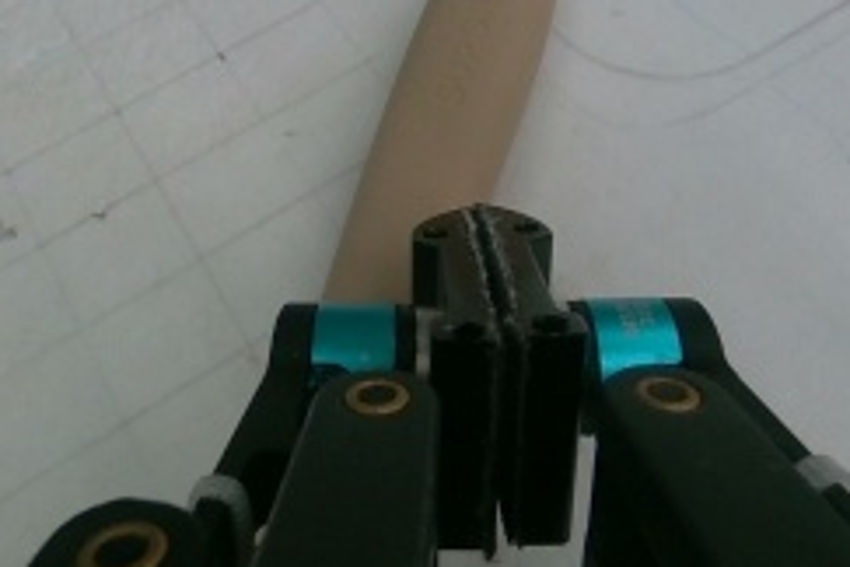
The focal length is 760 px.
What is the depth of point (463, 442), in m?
0.07
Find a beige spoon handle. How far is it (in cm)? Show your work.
Position in the image: (459, 96)
Endpoints: (397, 86), (515, 129)
Size in the image = √((515 - 397)² + (129 - 86)²) = 126 px
True size ≈ 2.2 cm
Distance from the camera = focal length · true size / size in the image = 760 · 2.2 / 126 = 13.3 cm
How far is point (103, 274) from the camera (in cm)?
13.5
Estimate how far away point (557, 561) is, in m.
0.11
